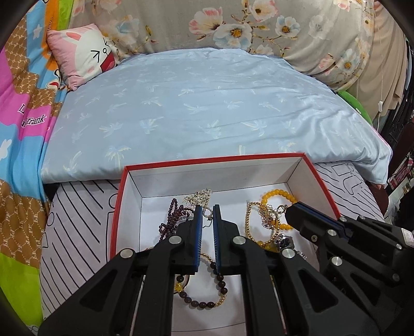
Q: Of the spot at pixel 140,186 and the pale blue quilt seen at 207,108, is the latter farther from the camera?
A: yes
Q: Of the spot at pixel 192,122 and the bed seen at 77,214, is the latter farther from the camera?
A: no
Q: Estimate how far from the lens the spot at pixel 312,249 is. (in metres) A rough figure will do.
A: 0.16 metres
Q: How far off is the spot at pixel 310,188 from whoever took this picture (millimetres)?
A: 178 millimetres
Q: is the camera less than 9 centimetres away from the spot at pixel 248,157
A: no
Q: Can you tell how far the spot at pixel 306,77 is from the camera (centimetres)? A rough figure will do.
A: 71 centimetres
